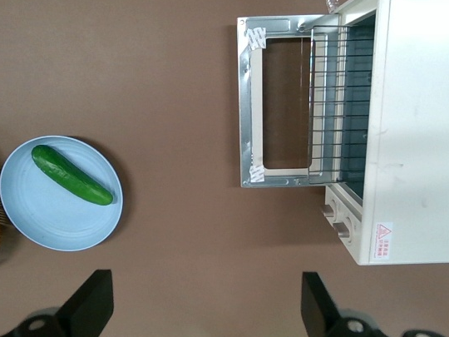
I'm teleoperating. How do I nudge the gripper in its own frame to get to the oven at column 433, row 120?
right: 25.0 cm, then up: 7.4 cm, then forward: 24.2 cm
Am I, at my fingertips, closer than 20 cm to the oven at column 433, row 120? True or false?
false
